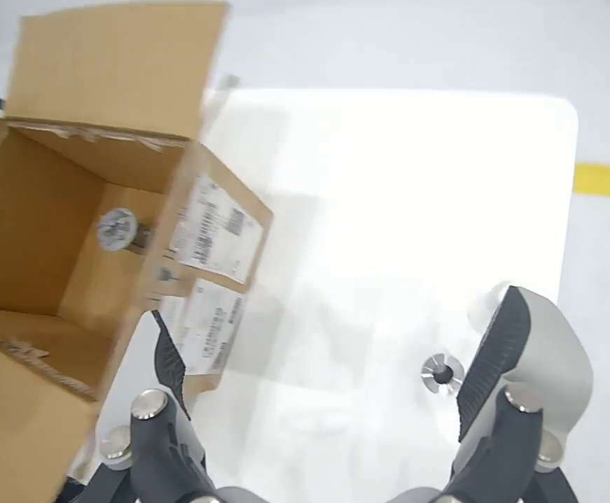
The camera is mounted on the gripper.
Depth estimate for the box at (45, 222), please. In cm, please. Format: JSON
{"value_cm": 49.8}
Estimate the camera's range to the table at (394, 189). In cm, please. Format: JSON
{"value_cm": 40.2}
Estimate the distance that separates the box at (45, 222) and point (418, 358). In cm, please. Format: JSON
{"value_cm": 52.3}
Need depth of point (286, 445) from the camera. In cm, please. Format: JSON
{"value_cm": 37.2}
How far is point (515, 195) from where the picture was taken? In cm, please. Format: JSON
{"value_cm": 35.1}
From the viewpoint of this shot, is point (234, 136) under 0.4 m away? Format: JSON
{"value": false}
